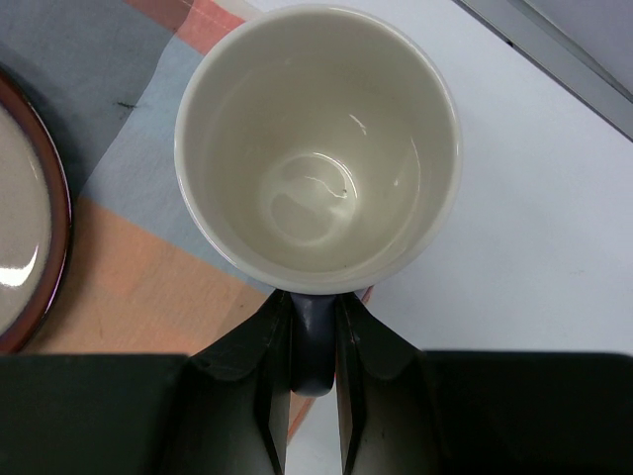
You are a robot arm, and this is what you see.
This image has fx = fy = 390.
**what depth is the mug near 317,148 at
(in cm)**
14.8 cm

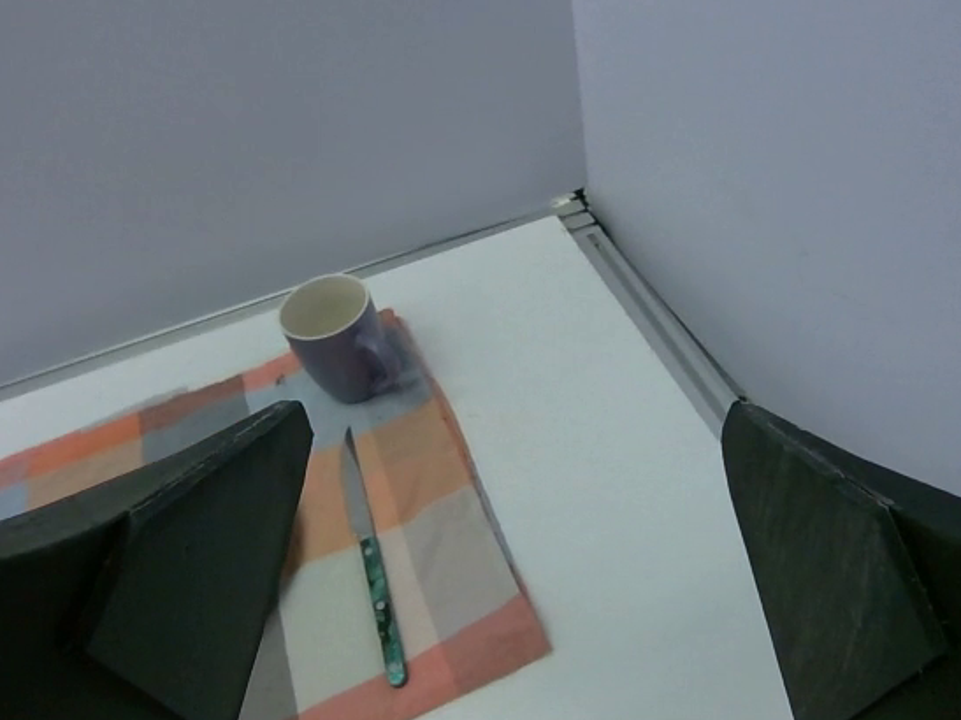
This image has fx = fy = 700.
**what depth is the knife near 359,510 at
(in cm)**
55.9 cm

